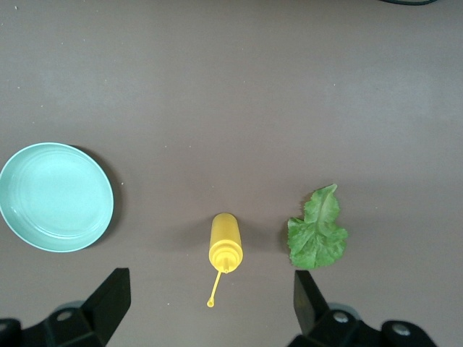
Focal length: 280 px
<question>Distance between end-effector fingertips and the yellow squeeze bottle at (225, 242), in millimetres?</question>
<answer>234 mm</answer>
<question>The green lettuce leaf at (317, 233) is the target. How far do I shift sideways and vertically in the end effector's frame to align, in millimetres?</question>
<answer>right 175 mm; down 95 mm</answer>
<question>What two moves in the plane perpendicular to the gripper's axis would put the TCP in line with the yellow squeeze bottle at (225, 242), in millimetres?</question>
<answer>right 2 mm; down 62 mm</answer>
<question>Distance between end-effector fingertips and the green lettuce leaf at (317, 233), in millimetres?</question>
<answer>408 mm</answer>
